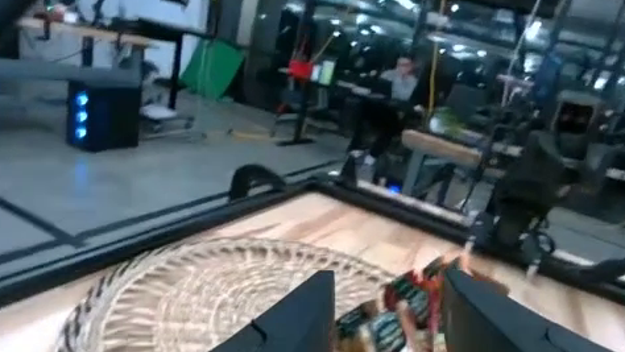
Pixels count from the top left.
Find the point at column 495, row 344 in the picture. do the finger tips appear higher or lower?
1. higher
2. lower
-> 1.
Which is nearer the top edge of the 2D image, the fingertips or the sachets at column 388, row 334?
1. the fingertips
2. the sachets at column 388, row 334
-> 1.
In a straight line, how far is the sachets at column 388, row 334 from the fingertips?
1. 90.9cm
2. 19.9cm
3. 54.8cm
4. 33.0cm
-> 2.
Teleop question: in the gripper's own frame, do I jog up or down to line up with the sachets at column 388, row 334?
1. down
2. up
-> 1.
